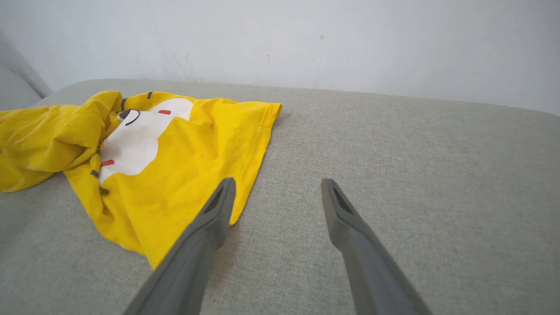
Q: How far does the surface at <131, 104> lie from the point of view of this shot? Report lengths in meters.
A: Approximately 0.323 m.
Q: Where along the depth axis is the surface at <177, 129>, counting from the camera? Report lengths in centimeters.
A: Approximately 26.7 cm.
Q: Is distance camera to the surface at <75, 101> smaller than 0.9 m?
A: Yes.
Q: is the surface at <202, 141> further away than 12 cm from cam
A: Yes.
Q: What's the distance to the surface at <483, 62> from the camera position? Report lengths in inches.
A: Approximately 15.8 in.
